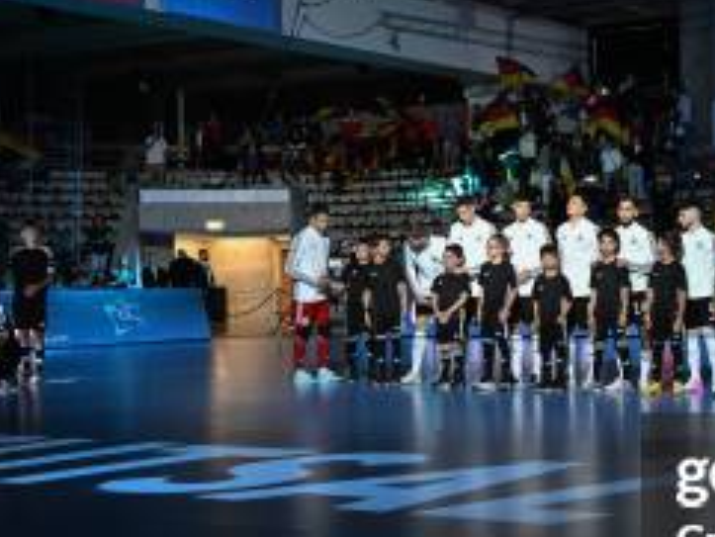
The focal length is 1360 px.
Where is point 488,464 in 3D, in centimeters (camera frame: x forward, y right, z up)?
(818, 79, -118)

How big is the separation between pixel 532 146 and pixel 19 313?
47.5 ft

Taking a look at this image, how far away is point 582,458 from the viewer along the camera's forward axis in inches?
327

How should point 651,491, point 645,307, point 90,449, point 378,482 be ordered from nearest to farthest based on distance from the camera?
point 651,491 < point 378,482 < point 90,449 < point 645,307

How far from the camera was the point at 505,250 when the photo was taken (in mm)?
15116

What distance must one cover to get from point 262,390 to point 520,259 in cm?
337

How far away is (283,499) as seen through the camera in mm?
7055

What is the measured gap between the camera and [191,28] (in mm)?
23293

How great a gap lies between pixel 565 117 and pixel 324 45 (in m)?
6.55

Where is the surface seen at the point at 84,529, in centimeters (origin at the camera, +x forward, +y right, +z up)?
(629, -123, -119)

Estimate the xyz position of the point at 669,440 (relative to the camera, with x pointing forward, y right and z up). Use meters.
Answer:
(9.28, 2.16, -1.19)

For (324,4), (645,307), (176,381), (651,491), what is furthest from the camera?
(324,4)

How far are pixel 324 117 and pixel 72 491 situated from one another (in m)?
26.8

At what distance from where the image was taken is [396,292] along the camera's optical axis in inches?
643

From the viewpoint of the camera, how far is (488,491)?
7083 millimetres

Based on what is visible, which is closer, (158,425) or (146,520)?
(146,520)

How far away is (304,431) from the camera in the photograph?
1052 cm

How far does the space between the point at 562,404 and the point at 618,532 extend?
6.71m

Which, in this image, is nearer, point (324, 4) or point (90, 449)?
point (90, 449)

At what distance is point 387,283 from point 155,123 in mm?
20851

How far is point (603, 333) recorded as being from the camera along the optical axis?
14.5m

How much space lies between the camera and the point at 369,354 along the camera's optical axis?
16469 mm

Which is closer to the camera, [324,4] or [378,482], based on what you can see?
[378,482]
